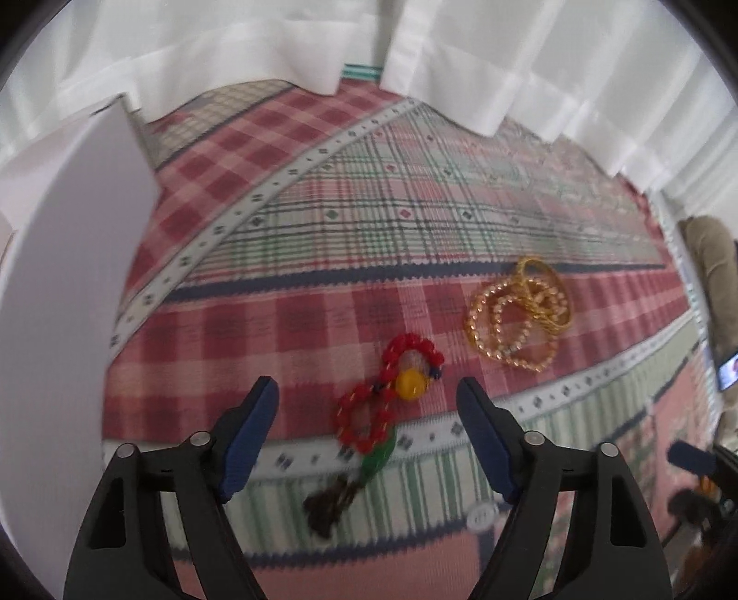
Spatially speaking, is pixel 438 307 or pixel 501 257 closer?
pixel 438 307

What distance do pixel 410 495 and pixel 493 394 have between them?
0.080 m

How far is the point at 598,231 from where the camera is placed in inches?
10.03

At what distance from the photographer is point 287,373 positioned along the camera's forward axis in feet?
0.487

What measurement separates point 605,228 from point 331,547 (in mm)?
430

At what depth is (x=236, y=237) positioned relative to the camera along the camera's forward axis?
17.4 centimetres

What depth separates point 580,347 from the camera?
0.614ft

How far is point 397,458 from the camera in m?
0.140

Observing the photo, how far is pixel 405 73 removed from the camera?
9.90 inches

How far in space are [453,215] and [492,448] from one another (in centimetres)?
18.1

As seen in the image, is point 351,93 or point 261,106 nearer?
point 261,106

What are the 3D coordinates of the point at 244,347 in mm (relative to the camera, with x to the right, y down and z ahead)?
(-69, 24, 149)

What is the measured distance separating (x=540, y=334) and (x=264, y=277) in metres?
0.197

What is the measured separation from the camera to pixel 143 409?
12.3 cm

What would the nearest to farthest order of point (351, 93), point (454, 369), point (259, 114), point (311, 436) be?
point (311, 436) → point (454, 369) → point (259, 114) → point (351, 93)

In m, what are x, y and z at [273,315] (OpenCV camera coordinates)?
(-0.054, 0.006, 0.159)

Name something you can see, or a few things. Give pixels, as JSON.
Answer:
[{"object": "white box wall", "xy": [65, 259]}, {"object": "red bead bracelet", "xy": [382, 417]}]

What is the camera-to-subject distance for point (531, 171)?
26.5 centimetres
